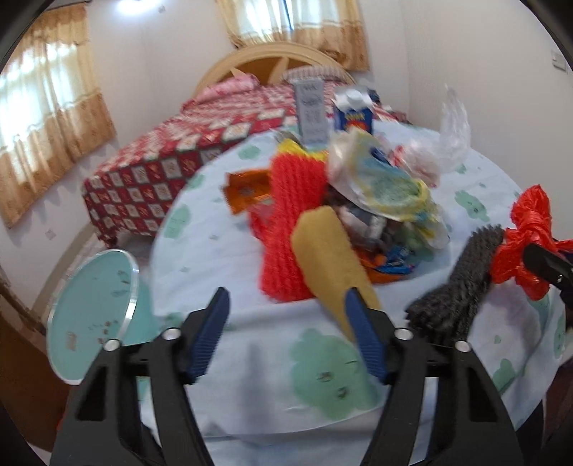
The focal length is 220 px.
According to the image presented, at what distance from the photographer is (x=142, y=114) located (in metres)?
2.015

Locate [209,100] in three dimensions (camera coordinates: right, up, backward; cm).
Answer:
(-78.5, 137.4, -183.8)

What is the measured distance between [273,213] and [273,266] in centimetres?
4.1

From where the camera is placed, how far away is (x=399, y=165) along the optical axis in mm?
185

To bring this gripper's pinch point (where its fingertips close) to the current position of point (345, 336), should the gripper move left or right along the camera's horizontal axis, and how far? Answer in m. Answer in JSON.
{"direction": "right", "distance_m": 0.039}

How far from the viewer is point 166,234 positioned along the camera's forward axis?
9.89 inches

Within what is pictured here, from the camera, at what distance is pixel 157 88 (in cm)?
212.1

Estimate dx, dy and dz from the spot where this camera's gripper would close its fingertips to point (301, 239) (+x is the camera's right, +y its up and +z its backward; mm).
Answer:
(9, 33, -4)

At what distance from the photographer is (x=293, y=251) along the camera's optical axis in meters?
0.150

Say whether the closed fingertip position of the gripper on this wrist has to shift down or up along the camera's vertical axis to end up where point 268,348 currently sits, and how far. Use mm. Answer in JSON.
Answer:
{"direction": "down", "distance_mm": 40}

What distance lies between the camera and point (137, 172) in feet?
2.508

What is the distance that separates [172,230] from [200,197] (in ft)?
0.235

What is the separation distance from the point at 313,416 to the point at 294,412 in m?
0.012

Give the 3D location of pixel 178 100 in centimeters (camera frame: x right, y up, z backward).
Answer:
(-145.2, 181.4, -228.7)

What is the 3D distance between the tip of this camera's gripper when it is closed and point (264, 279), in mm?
39

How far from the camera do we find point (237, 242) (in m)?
0.223

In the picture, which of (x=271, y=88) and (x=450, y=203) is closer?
(x=450, y=203)

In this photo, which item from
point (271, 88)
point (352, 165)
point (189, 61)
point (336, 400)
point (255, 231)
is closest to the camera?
point (336, 400)

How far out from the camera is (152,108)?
2140 millimetres

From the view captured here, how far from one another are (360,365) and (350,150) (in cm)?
14.3

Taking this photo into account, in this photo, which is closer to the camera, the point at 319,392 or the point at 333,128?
the point at 319,392

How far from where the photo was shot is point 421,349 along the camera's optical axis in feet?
0.204

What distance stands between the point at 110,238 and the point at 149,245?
0.351 meters

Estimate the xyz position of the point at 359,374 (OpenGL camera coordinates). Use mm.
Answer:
(44, -84, -110)

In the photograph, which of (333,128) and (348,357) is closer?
(348,357)

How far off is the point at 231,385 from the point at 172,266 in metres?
0.138

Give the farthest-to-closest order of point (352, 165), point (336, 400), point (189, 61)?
1. point (189, 61)
2. point (352, 165)
3. point (336, 400)
